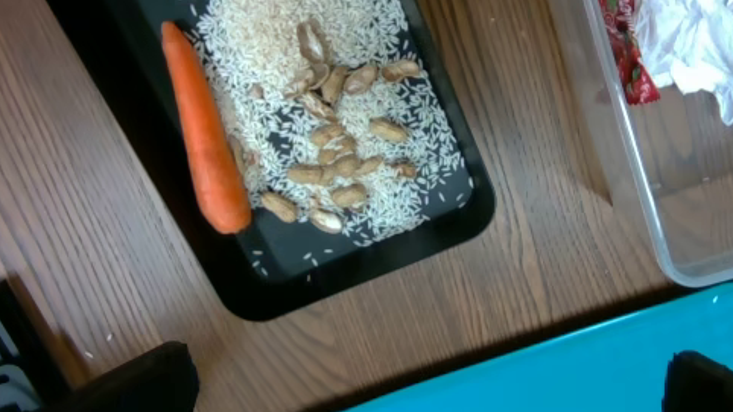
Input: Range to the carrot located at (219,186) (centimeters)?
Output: 30.9cm, roughly.
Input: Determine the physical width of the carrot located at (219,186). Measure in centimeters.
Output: Maybe 2.2cm.
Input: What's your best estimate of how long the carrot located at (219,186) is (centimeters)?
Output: Looks like 13.4cm.
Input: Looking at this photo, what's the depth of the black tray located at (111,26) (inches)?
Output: Depth: 11.8in.
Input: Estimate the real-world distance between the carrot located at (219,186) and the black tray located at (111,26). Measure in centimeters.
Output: Somewhere around 11.7cm.
